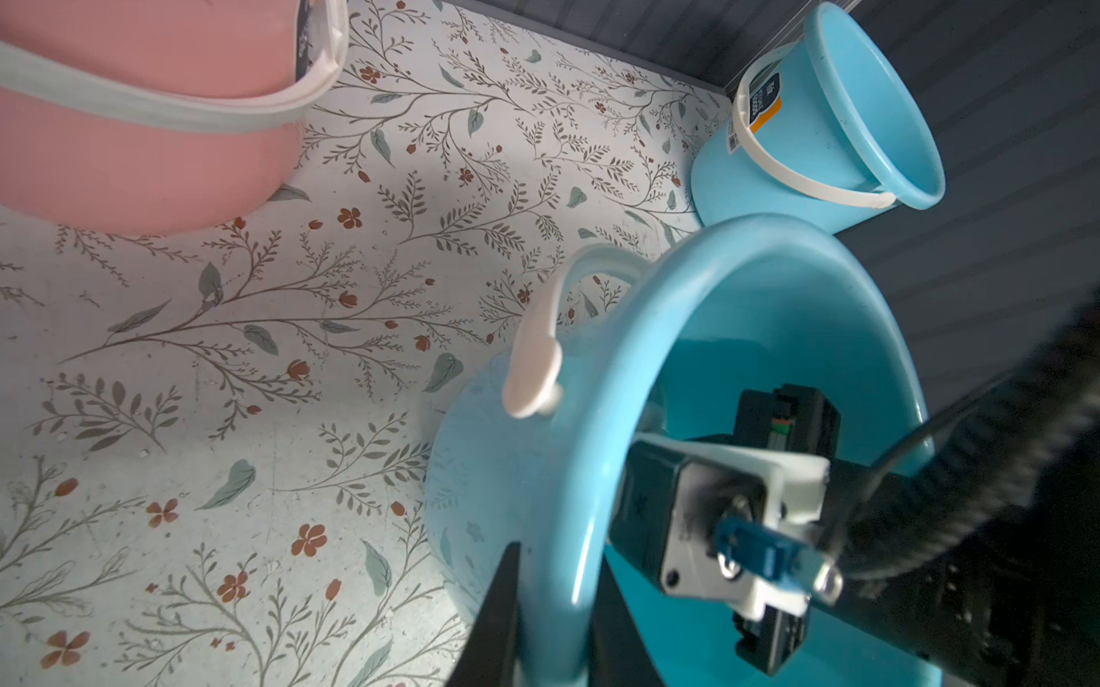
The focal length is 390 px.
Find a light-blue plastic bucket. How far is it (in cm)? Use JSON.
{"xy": [831, 134], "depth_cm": 34.3}
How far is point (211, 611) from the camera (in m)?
0.191
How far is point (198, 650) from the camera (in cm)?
18.5
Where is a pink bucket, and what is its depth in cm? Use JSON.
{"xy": [154, 98], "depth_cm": 12.0}
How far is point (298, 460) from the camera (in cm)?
22.5
